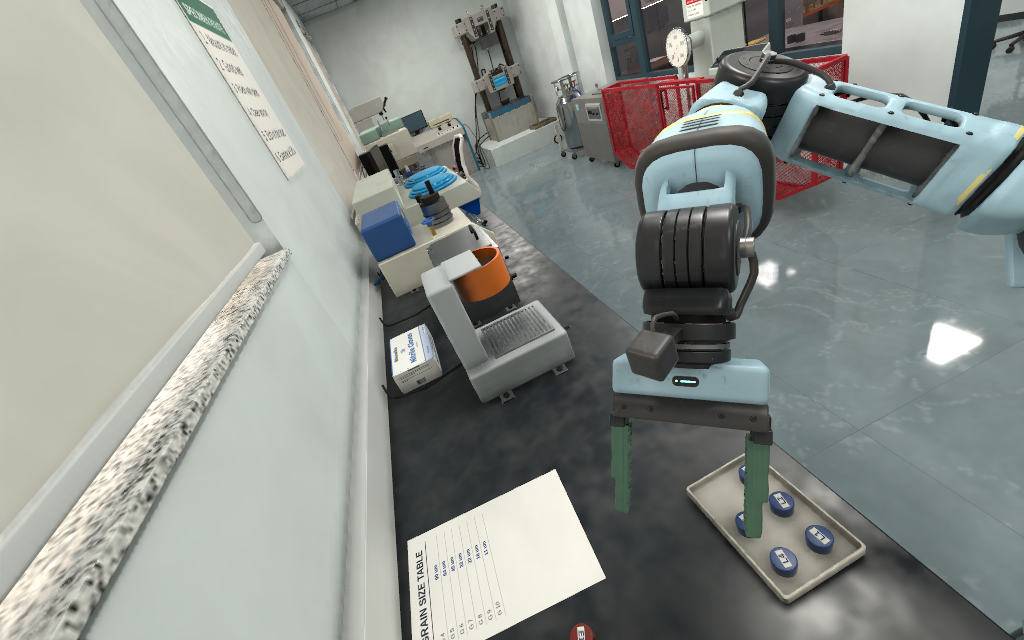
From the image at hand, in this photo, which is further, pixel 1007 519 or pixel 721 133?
pixel 1007 519

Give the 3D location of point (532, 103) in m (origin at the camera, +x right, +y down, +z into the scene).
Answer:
(0.349, -3.690, 7.240)

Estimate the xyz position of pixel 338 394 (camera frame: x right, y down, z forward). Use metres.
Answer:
(-0.381, 0.164, 0.933)

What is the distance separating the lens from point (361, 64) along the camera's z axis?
22.586ft

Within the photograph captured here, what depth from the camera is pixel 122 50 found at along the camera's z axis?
0.803m

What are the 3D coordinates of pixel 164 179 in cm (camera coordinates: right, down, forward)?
(-58.8, -23.8, 71.9)

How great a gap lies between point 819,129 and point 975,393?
5.419 feet

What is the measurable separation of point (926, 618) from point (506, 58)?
8.230 metres

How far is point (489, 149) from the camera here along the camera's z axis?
23.257ft

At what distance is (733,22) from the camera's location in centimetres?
301.5

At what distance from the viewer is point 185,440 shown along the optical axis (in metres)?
0.441

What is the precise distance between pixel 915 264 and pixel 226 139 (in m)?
2.806

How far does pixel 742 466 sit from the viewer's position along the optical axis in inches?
25.37

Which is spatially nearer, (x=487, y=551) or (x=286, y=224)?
(x=487, y=551)

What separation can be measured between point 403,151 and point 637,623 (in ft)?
15.264

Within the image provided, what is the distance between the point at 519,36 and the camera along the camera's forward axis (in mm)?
7207

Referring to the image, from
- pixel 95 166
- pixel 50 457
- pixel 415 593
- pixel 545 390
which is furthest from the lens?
pixel 545 390

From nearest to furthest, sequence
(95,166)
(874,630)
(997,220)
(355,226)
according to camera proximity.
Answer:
(997,220)
(874,630)
(95,166)
(355,226)

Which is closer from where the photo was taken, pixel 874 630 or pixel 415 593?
pixel 874 630

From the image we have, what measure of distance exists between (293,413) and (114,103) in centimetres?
57.2

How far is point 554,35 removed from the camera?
19.187 ft

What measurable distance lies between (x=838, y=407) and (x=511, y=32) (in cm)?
787.5

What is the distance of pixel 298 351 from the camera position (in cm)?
83.8
